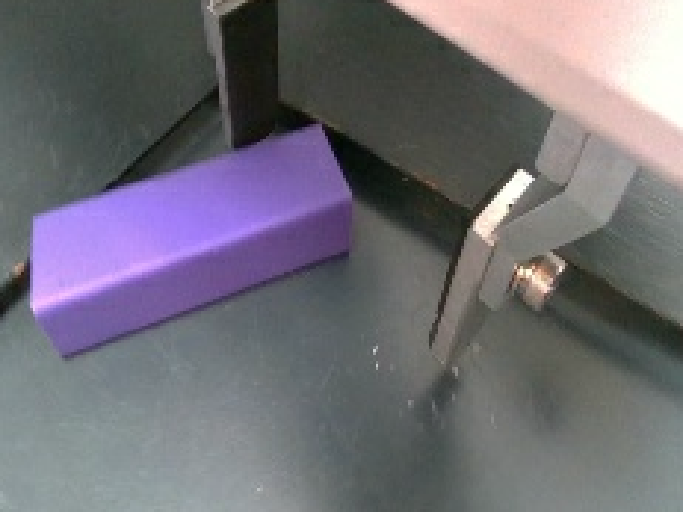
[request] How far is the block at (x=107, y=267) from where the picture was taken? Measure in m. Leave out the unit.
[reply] 0.14
